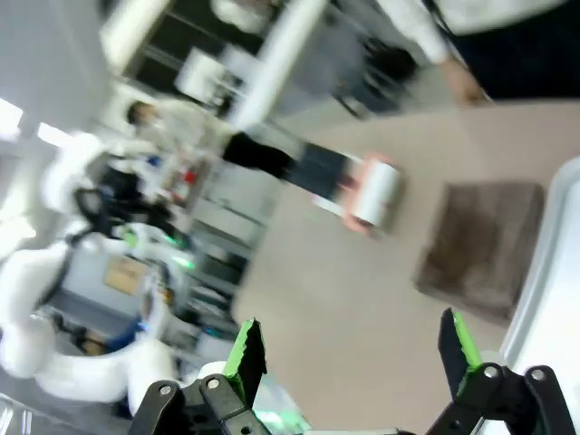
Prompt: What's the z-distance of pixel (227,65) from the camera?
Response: ~427.2 centimetres.

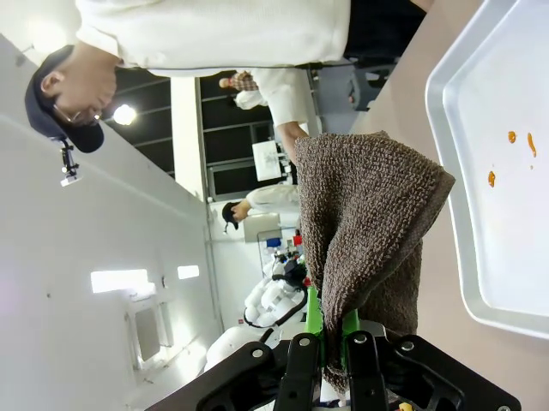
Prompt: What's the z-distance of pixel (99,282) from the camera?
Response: ~222.3 centimetres.

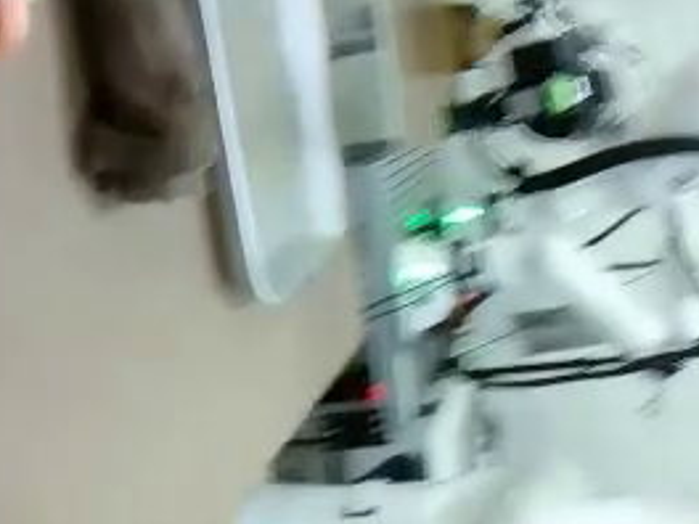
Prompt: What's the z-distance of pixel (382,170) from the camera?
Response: ~215.5 centimetres.

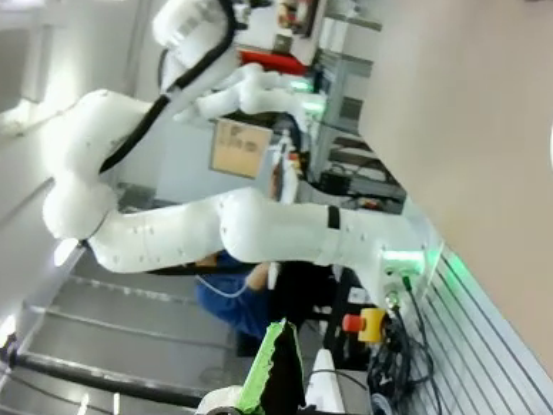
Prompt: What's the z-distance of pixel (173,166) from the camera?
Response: ~532.2 centimetres.

